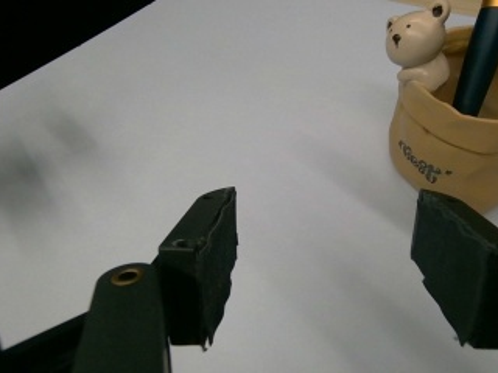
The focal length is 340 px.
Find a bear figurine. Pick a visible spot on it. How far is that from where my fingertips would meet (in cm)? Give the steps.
Where the fingertips would meet: pixel (318, 206), depth ≈ 11.2 cm
Bear figurine: pixel (414, 28), depth ≈ 14.9 cm
Forward = object depth - fingertip depth = 14.9 - 11.2 = 3.7 cm
Right of the fingertips ≈ 4.6 cm
Down from the fingertips ≈ -7.7 cm
Straight-line distance = √(forward² + right² + down²) = √(3.7² + 4.6² + (-7.7)²) = 9.7 cm
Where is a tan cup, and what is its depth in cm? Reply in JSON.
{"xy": [467, 157], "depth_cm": 15.9}
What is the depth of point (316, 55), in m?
0.330
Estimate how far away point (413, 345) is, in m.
0.165
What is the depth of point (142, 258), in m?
0.234
